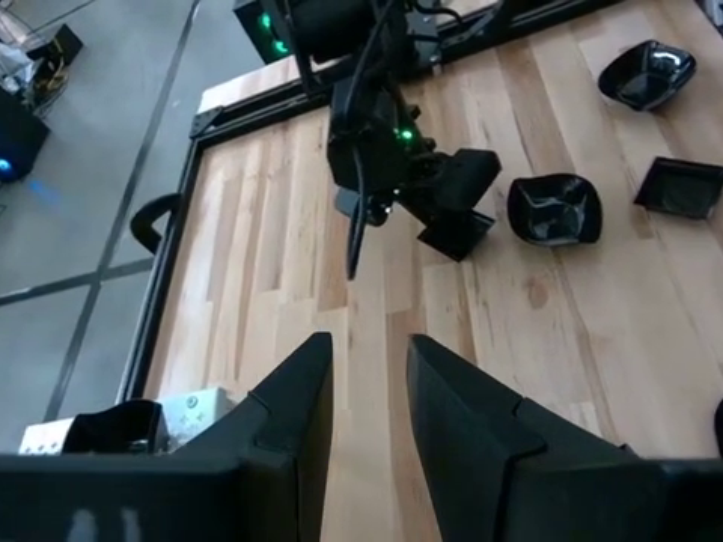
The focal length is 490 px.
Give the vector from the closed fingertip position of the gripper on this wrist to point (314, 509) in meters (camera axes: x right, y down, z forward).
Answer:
(-0.011, 0.018, -0.033)

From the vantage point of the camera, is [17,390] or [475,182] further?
[17,390]

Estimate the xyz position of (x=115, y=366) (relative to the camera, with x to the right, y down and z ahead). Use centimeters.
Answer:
(-96.1, 37.3, 183.7)

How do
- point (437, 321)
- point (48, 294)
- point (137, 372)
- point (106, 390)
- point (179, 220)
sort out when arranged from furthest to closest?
point (48, 294), point (106, 390), point (179, 220), point (137, 372), point (437, 321)

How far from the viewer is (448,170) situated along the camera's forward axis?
0.459 metres

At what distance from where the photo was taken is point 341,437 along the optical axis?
473mm

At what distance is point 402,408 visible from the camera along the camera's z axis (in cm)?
46.7

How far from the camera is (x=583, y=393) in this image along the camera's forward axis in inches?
16.46

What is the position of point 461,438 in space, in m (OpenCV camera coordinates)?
(0.015, 0.025, 0.075)

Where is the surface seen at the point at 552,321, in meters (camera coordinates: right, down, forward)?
(0.175, 0.047, 0.461)

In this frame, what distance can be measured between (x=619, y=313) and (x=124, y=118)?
324.6 centimetres

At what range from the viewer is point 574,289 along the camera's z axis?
46.9cm

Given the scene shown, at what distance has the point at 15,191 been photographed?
2998mm

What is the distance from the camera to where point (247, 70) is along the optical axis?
271.2 centimetres

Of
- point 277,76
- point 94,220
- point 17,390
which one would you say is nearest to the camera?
point 277,76

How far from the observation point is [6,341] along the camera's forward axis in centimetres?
219.5

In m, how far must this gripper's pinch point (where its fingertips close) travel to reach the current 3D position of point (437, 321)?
0.402

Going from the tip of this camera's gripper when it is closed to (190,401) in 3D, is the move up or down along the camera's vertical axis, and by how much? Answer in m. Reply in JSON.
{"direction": "down", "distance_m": 0.086}

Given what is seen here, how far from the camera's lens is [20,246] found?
262.3cm

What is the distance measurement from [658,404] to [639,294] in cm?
9.9

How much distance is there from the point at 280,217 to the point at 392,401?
31.7 cm

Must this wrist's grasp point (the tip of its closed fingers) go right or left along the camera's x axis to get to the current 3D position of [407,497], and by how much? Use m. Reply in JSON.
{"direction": "right", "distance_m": 0.036}

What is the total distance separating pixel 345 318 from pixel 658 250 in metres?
0.311

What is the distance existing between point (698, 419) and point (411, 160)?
0.310m

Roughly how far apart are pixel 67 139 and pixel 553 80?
3.431 metres

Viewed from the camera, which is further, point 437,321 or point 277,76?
point 277,76
